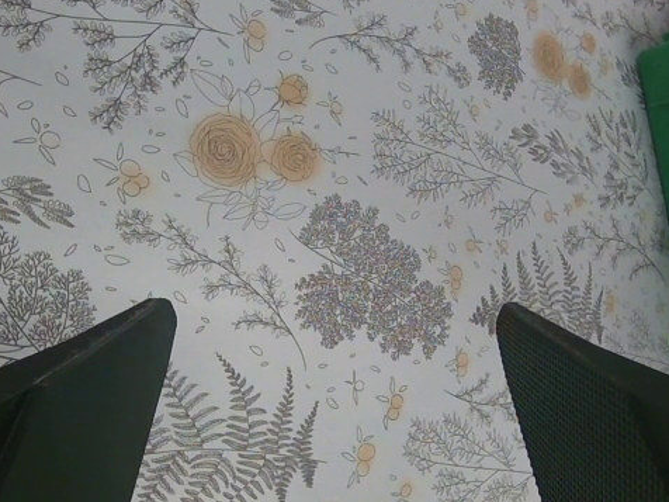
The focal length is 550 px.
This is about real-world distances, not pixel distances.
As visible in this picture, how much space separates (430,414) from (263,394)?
0.12 metres

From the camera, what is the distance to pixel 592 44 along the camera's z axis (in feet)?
1.54

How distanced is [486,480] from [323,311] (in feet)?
0.60

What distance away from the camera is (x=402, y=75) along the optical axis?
1.180 feet

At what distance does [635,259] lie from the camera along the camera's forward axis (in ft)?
1.62

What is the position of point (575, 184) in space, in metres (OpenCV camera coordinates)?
(0.198, -0.054, 0.450)

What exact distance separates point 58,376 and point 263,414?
0.22 m

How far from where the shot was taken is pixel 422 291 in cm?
36.3

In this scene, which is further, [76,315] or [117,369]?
[76,315]

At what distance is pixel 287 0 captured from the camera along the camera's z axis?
317 millimetres

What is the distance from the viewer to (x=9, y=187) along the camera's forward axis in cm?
24.2

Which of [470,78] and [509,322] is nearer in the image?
[509,322]

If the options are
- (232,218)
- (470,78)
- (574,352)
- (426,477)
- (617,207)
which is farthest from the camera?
(617,207)

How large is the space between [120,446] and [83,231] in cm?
16.6

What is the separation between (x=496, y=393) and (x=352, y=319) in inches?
5.42

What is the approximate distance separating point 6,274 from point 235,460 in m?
0.15

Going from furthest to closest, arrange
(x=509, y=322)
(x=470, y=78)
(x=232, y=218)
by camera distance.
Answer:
(x=470, y=78), (x=232, y=218), (x=509, y=322)

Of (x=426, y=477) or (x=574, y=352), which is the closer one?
(x=574, y=352)

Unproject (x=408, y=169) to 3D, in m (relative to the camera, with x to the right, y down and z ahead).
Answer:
(0.048, -0.053, 0.360)

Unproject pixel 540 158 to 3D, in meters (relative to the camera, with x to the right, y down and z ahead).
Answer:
(0.161, -0.072, 0.429)

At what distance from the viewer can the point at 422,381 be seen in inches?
14.21

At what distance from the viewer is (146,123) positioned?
274 millimetres

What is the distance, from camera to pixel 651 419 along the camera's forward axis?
0.252 feet
